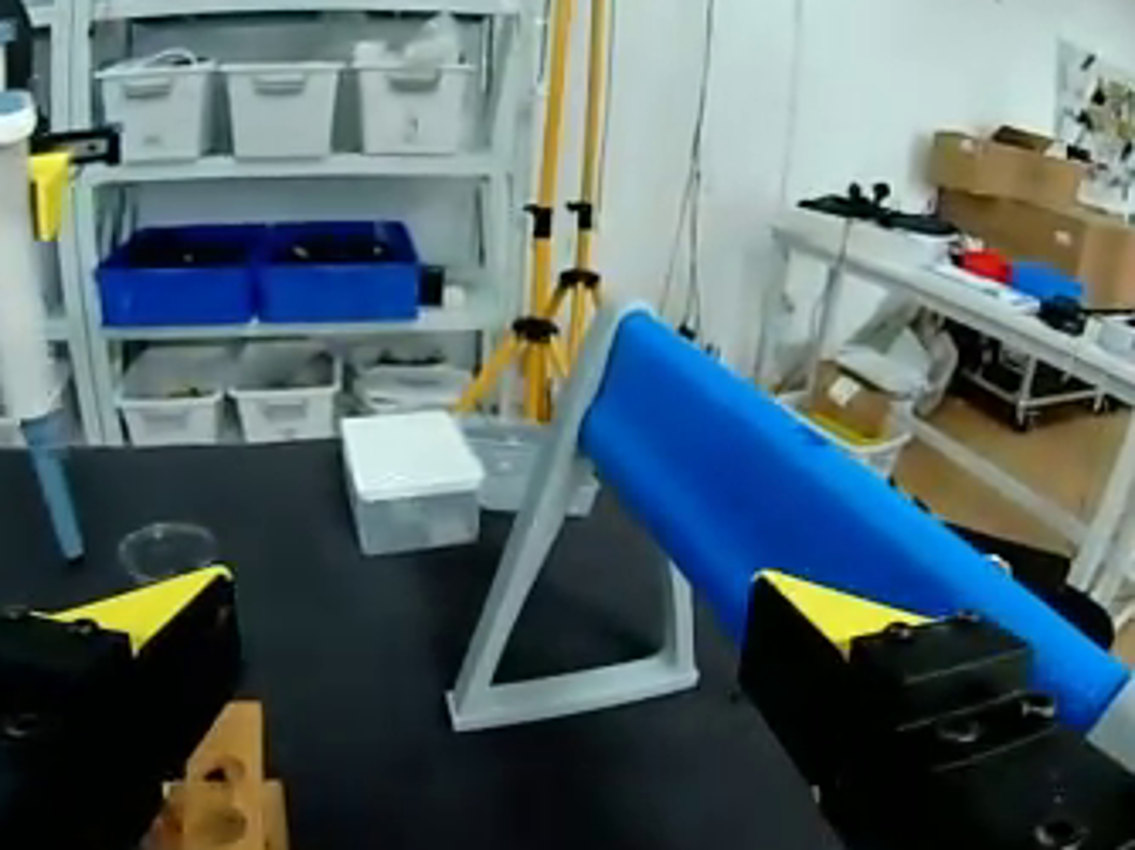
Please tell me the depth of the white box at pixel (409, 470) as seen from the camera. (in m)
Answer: 0.570
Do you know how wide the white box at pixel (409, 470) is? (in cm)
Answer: 10.9
